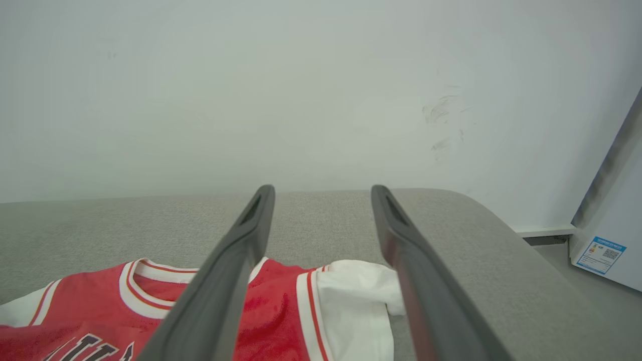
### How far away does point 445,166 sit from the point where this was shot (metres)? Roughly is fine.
0.66

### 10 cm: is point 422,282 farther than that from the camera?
no

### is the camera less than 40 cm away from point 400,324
yes

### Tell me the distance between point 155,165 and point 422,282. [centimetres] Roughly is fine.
70

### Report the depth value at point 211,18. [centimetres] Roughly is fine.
48

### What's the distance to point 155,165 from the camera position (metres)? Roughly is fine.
0.61

